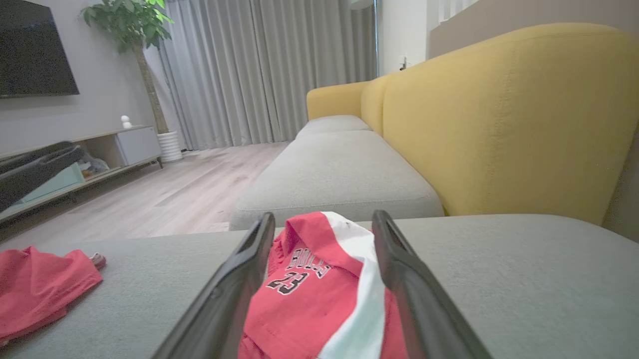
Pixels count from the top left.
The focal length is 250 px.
Query: i need the depth for the spot at pixel (162,230)
Give it in meters.
Result: 1.33 meters
Query: camera to the spot at pixel (572,332) distance pls
Give it in meters.
Result: 0.20 meters
Query: Find the depth of the spot at pixel (177,45). Give it in meters.
Result: 3.25 meters
Query: Range to the spot at pixel (208,203), in meters?
Result: 1.63 meters
Query: What distance is the spot at pixel (194,28) from the camera at, in meters?
Result: 3.17 meters
Query: How far away from the viewer does the spot at pixel (68,70) sit, in meters?
Result: 2.03 meters
Query: Estimate the distance between the camera and the spot at pixel (135,248). Give it in meters.
Result: 0.43 meters
Query: What is the Euclidean distance between the spot at pixel (177,45) and the spot at pixel (135,248), in meters?
Result: 3.90 meters
